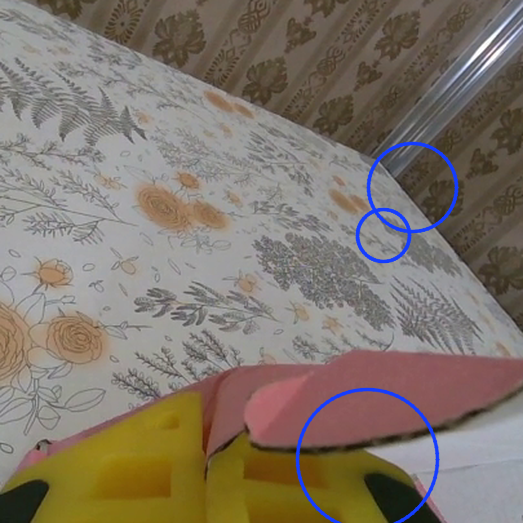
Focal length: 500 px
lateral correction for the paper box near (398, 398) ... Right
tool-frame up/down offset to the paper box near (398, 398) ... Up: 3 centimeters
